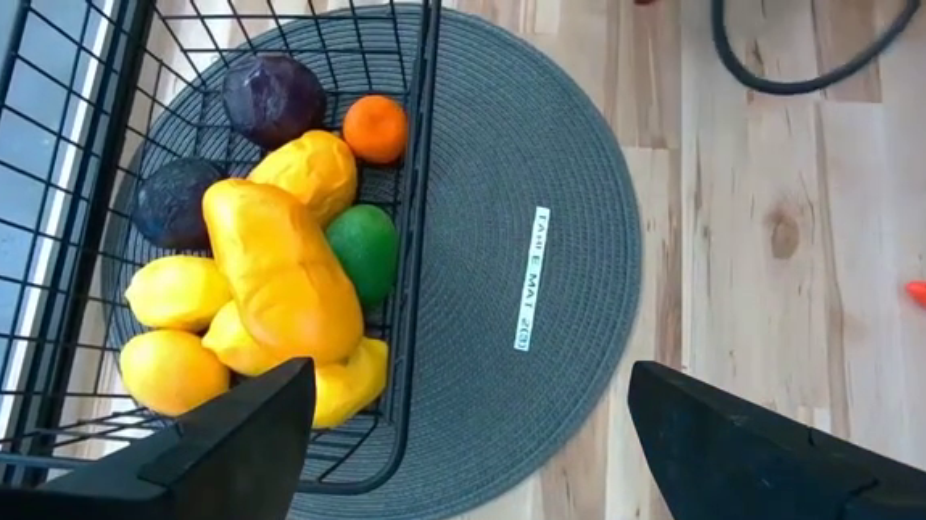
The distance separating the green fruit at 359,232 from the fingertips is twenty-two centimetres.
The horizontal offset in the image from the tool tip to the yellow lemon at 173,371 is seventeen centimetres to the left.
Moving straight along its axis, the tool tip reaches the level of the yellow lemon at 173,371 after eighteen centimetres.
